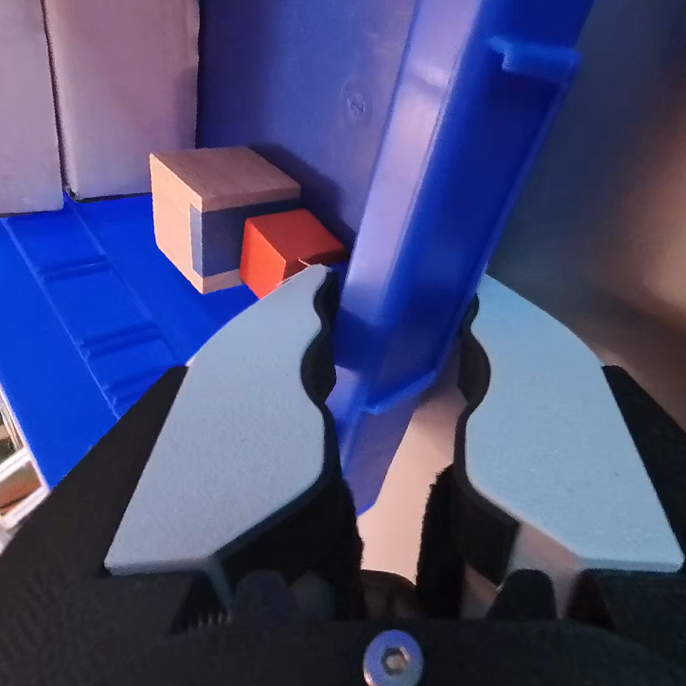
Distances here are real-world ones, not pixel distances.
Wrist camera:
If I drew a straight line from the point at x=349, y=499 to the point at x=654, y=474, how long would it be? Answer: approx. 7.6 centimetres
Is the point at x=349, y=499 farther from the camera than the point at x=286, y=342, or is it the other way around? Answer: the point at x=349, y=499
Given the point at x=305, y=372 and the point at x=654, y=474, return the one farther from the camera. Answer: the point at x=305, y=372
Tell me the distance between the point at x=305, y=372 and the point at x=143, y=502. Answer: approx. 3.3 centimetres
